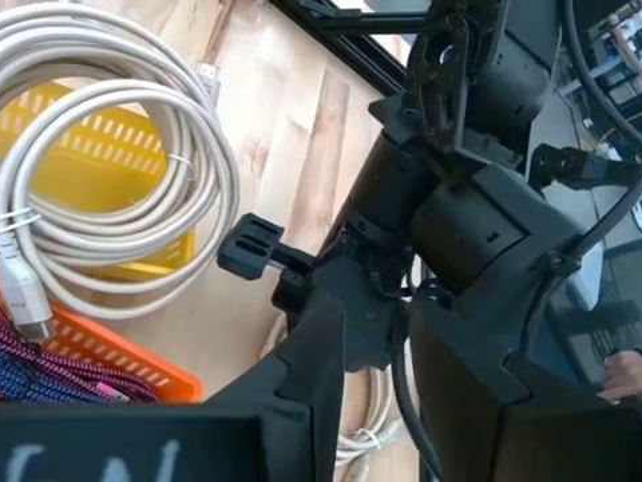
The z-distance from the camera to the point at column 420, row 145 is 21.9 cm.
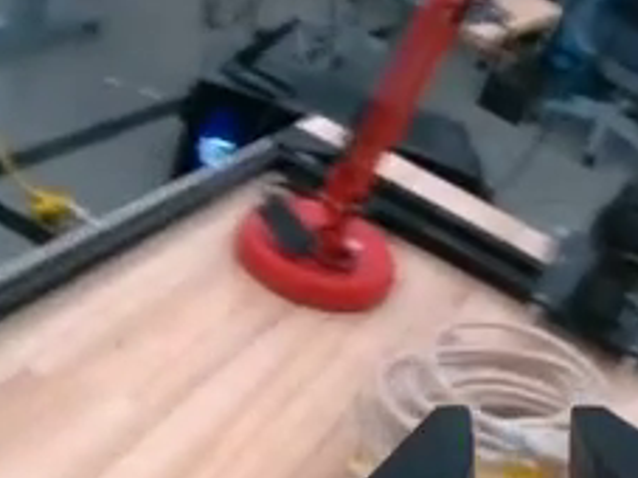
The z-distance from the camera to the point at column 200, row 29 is 400.3 cm.
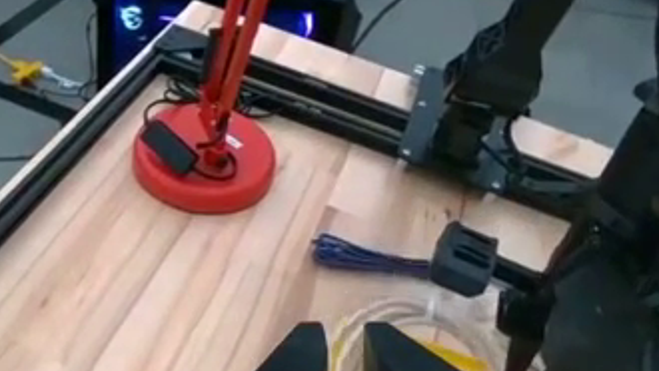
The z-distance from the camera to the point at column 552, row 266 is 37.7 cm.
